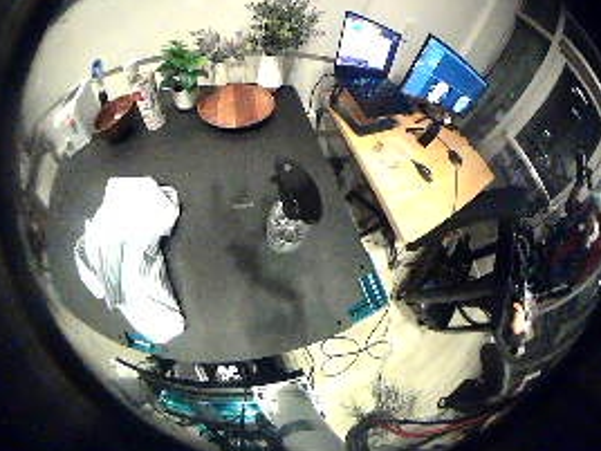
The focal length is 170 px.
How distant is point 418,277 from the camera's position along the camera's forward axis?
105.8 centimetres

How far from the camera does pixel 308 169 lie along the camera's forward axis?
45.3 cm

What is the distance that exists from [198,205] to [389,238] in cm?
125.9

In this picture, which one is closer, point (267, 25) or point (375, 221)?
point (267, 25)

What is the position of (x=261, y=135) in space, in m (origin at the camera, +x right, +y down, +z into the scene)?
(-0.129, -0.267, 0.464)

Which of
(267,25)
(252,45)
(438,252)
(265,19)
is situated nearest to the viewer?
(265,19)

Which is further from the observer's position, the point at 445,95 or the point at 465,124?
the point at 465,124

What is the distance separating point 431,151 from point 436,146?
9.4cm

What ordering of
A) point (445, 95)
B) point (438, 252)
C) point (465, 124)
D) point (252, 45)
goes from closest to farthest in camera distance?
point (252, 45) < point (445, 95) < point (438, 252) < point (465, 124)

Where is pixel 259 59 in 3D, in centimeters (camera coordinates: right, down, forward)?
(-20.5, -66.3, 46.8)

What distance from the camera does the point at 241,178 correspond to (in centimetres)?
40.8

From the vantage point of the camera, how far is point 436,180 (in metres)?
0.561

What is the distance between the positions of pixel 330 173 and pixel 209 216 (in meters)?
0.335

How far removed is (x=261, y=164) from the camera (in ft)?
1.416

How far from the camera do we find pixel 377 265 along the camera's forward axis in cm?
122.6

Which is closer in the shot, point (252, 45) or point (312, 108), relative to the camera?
point (252, 45)

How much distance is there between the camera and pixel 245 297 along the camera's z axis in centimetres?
32.9

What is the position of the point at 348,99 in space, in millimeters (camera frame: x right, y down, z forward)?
(235, -606, 648)

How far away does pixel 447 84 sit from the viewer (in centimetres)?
51.0

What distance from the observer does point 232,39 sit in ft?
1.144

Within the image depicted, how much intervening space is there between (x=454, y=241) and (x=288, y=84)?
5.509 ft

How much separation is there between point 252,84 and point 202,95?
24.9 cm

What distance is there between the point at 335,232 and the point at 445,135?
1.109 m
